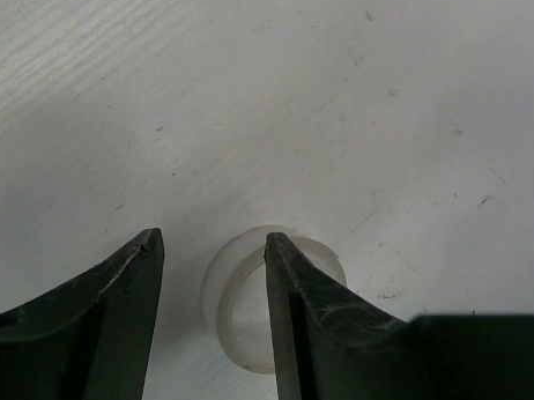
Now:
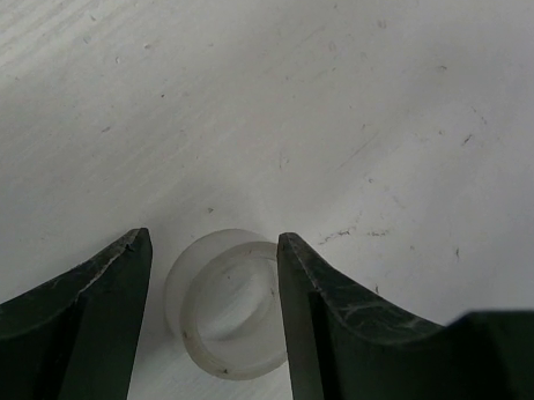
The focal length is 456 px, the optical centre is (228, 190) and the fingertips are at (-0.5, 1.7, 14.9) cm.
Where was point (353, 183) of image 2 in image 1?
[362, 248]
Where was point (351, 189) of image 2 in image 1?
[361, 253]
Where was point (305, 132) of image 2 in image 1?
[314, 201]
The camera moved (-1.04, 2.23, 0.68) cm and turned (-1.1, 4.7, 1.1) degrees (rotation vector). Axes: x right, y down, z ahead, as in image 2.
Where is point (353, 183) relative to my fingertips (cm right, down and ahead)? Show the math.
Match in image 1: (362, 248)
Lens distortion: small
Corrected for the turn = (362, 248) rotated by (1.1, -4.7, -1.1) degrees = (323, 236)
Disparity in y = 236 - 183 = 53 px
Pixels from centre = 236 - 190 = 46 px
Depth = (focal length * move down - pixels from centre * move ahead) / disparity = (456 * 2.23 - 46 * 0.68) / 53 = (1016.88 - 31.28) / 53 = 985.6 / 53 = 18.6 cm
Right of the camera = (x - centre x) * depth / focal length = (353 - 228) * 18.6 / 456 = 5.1 cm
Down from the camera = (y - centre y) * depth / focal length = (183 - 190) * 18.6 / 456 = -0.3 cm
From the fingertips = (right, down, depth) - fingertips = (5.1, -0.3, 18.6) - (-0.5, 1.7, 14.9) = (5.6, -2.0, 3.7) cm
Would closing now pinch that exact spot? no
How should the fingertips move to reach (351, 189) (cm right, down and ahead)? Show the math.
Match in image 1: (361, 253)
Lens distortion: small
Corrected for the turn = (361, 253) rotated by (1.1, -4.7, -1.1) degrees = (322, 241)
Disparity in y = 241 - 189 = 52 px
Pixels from centre = 241 - 190 = 51 px
Depth = (focal length * move down - pixels from centre * move ahead) / disparity = (456 * 2.23 - 51 * 0.68) / 52 = (1016.88 - 34.68) / 52 = 982.2 / 52 = 18.9 cm
Right of the camera = (x - centre x) * depth / focal length = (351 - 228) * 18.9 / 456 = 5.1 cm
Down from the camera = (y - centre y) * depth / focal length = (189 - 190) * 18.9 / 456 = 0.0 cm
From the fingertips = (right, down, depth) - fingertips = (5.1, 0.0, 18.9) - (-0.5, 1.7, 14.9) = (5.6, -1.7, 4.0) cm
Would closing now pinch that exact spot? no
